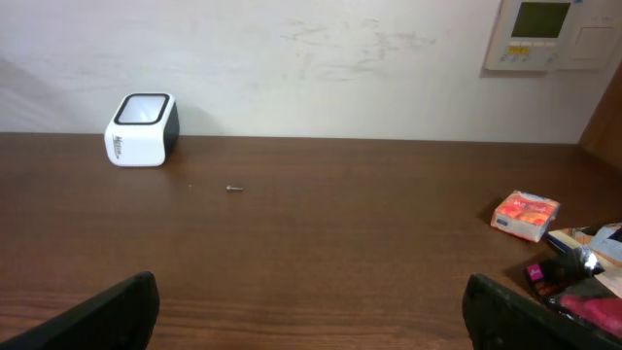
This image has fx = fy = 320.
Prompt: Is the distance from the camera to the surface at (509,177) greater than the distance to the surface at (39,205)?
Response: yep

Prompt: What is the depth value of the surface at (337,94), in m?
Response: 0.60 m

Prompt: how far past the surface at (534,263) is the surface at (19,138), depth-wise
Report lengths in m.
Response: 0.26 m

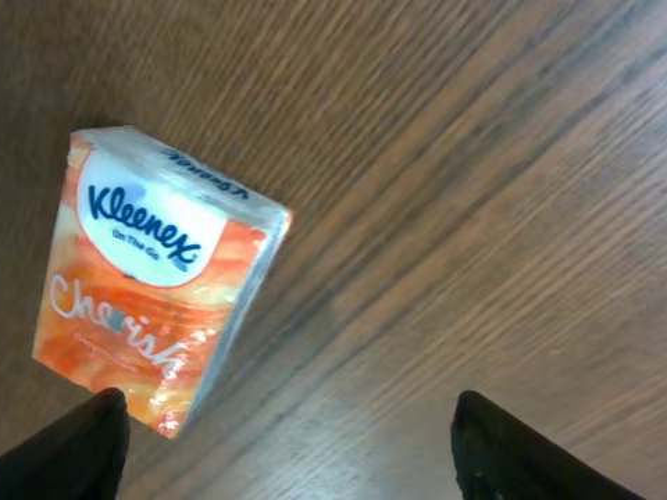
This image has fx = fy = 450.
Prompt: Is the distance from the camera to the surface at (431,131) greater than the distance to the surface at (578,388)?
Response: nope

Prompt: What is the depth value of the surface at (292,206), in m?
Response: 0.13 m

